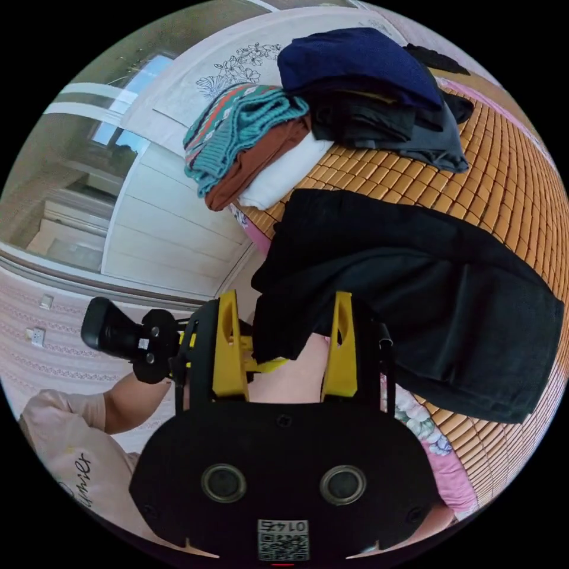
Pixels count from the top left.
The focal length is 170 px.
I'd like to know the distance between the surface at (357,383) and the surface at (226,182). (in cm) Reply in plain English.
Approximately 32.1 cm.

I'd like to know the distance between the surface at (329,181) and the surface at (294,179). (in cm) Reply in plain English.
Approximately 7.4 cm.

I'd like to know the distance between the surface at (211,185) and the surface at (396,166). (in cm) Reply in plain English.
Approximately 32.5 cm.

